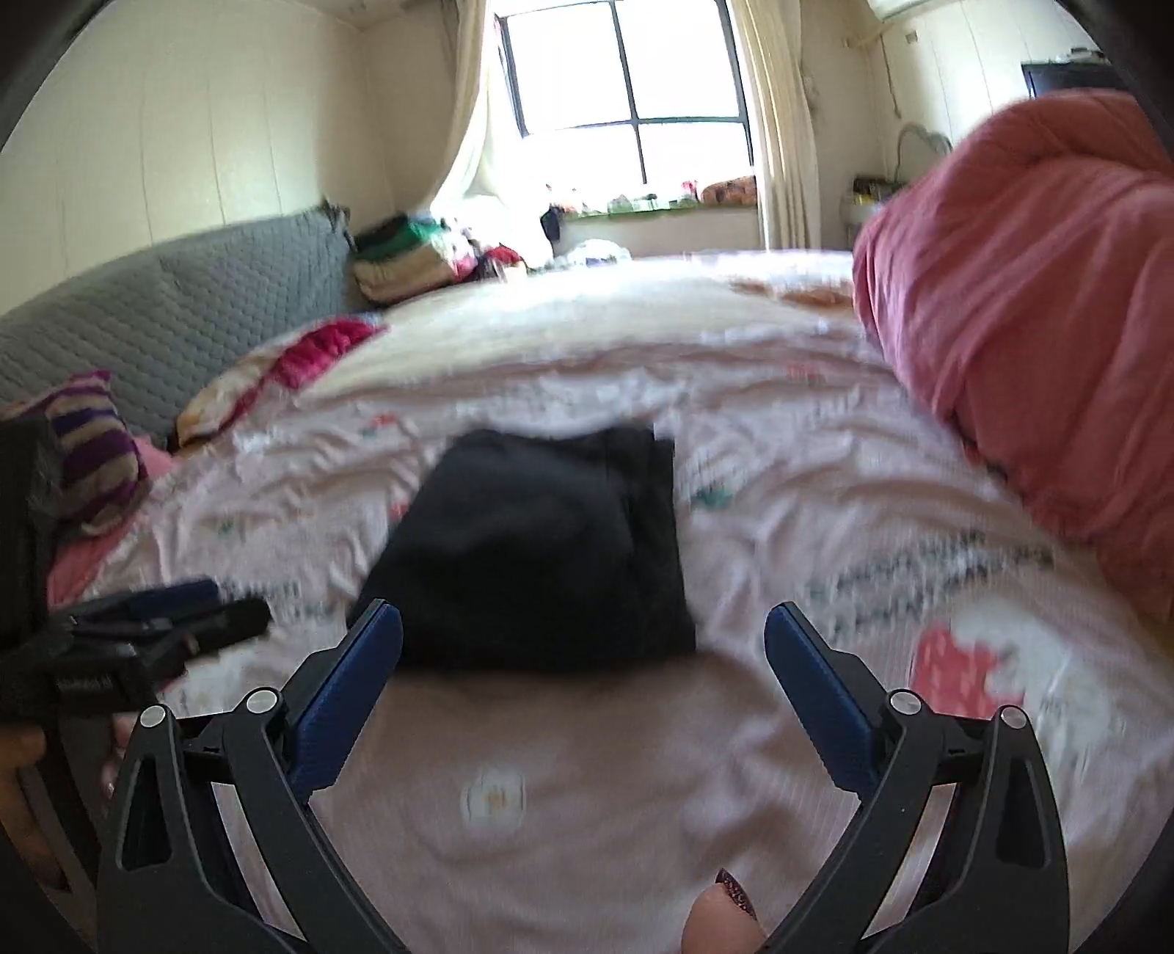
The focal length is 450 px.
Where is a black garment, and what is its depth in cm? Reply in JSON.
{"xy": [536, 555], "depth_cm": 24.8}
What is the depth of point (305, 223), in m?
1.430
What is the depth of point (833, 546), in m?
0.280
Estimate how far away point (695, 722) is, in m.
0.194
